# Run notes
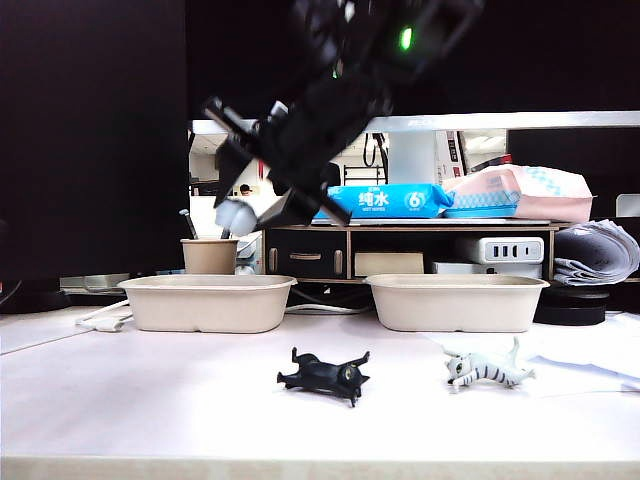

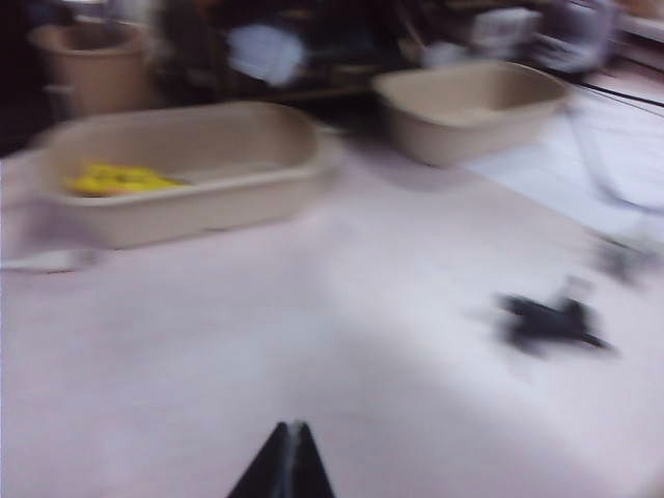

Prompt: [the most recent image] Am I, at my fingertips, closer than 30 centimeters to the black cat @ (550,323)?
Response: Yep.

